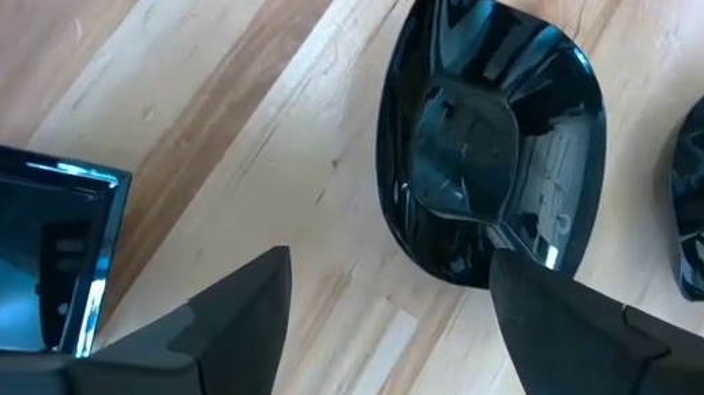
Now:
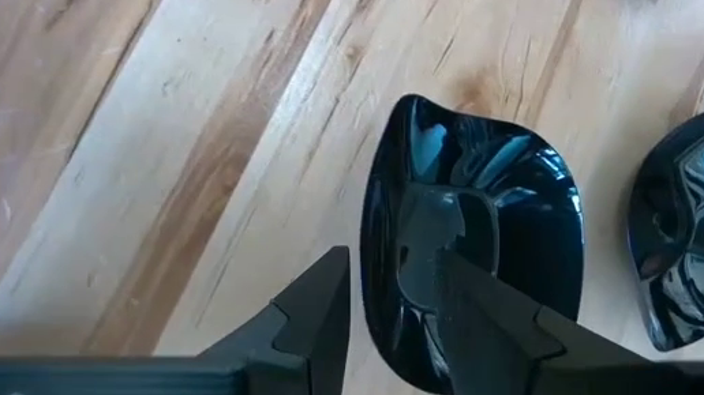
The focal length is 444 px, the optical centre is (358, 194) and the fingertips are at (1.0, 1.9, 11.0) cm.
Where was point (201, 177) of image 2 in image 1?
[263, 39]
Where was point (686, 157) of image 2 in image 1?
out of view
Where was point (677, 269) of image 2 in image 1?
out of view
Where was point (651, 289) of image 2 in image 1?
[684, 245]
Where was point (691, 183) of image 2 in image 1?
out of view
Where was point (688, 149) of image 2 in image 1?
out of view
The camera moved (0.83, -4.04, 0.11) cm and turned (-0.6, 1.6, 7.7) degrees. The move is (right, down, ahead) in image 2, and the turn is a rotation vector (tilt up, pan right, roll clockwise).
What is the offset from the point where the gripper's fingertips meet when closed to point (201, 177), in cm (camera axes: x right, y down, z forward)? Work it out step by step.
In image 1: (263, 39)
Lens distortion: small
Corrected for the turn = (263, 39) rotated by (0.6, -1.6, -7.7) degrees = (229, 48)
Disparity in y = 48 − 177 = -129 px
Pixels from centre = 48 − 194 = -146 px
Depth = (focal length × move down − pixels from centre × move ahead) ÷ disparity = (444 × (-4.04) − (-146) × 0.11) ÷ (-129) = (-1793.76 − (-16.06)) ÷ (-129) = -1777.7 ÷ (-129) = 13.8 cm
Right of the camera = (x − centre x) × depth ÷ focal length = (201 − 358) × 13.8 ÷ 444 = -4.9 cm
Down from the camera = (y − centre y) × depth ÷ focal length = (177 − 194) × 13.8 ÷ 444 = -0.5 cm
Offset = (right, down, depth) − fingertips = (-4.9, -0.5, 13.8) − (1.0, 1.9, 11.0) = (-5.9, -2.4, 2.8) cm
Between the fingers? no
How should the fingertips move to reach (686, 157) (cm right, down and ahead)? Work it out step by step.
In image 1: out of view, so can't triangulate
Estimated depth ≈ 18.6 cm
Right of the camera ≈ 14.0 cm
Down from the camera ≈ -1.6 cm
Offset = (right, down, depth) − fingertips = (14.0, -1.6, 18.6) − (1.0, 1.9, 11.0) = (13.0, -3.5, 7.6) cm
Between the fingers? no
